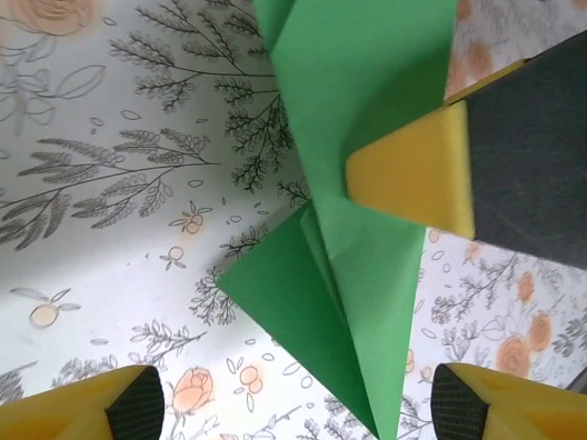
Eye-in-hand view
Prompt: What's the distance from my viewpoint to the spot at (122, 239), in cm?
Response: From where the picture was taken, the spot at (122, 239) is about 16.7 cm away.

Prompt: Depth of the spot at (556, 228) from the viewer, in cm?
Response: Seen from the camera, the spot at (556, 228) lies at a depth of 10.9 cm.

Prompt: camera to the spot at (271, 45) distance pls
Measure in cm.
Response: The distance from the camera to the spot at (271, 45) is 13.2 cm.

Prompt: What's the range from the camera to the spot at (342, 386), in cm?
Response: Along the camera's viewing axis, the spot at (342, 386) is 14.6 cm out.

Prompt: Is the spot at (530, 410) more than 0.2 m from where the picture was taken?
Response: No

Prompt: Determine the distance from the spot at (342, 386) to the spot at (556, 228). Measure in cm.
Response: From the spot at (342, 386) to the spot at (556, 228) it is 8.2 cm.

